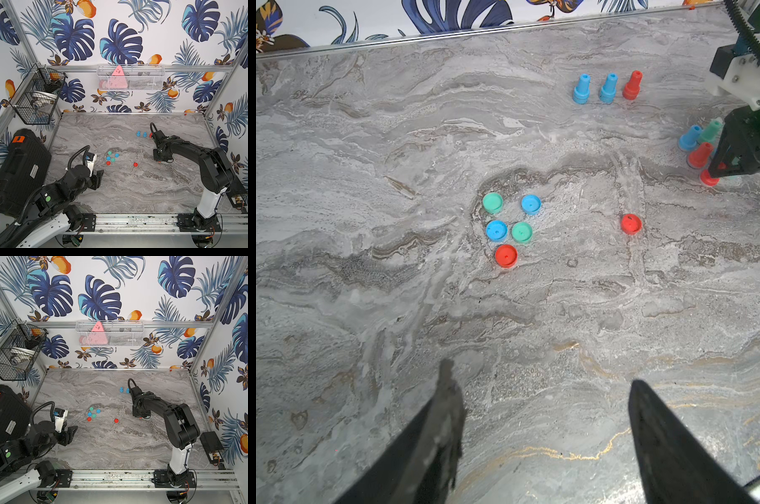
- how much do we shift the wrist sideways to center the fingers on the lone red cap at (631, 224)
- right 114 millimeters
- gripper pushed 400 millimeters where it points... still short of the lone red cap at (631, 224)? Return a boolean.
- false
